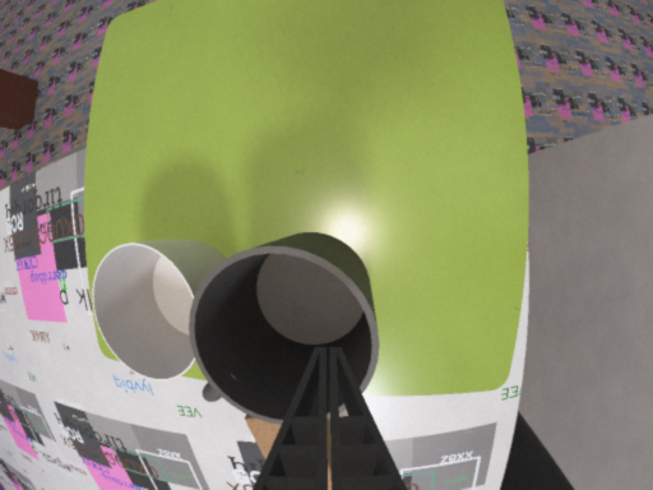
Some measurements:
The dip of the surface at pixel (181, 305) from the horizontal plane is 0°.
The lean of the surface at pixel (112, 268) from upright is 1°.
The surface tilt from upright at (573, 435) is 0°.
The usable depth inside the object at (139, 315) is 6.7 cm.
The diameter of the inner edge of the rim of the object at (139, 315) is 8.5 cm.
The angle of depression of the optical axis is 82°.
